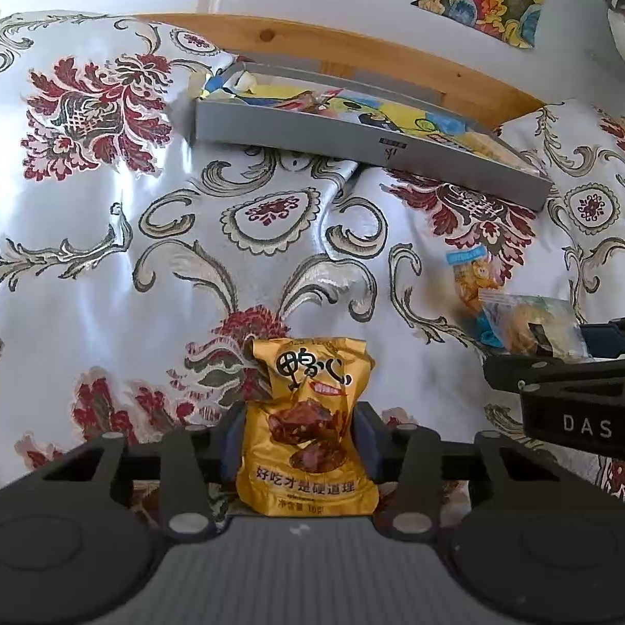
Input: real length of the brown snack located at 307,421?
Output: Approximately 2.5 cm.
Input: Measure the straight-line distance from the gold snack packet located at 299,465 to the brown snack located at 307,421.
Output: roughly 1.8 cm
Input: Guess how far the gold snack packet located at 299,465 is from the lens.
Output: Roughly 13.7 cm.
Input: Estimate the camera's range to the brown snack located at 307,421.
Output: 14.5 cm from the camera.
